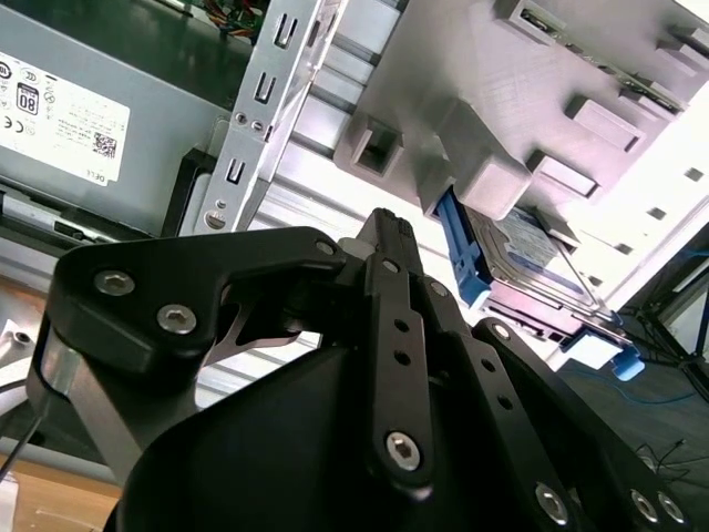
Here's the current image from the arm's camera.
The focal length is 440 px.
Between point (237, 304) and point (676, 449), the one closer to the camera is point (237, 304).
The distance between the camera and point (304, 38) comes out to 16 centimetres.
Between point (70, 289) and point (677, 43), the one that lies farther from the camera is point (677, 43).
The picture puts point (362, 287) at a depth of 11 centimetres.
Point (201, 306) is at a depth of 8 centimetres.
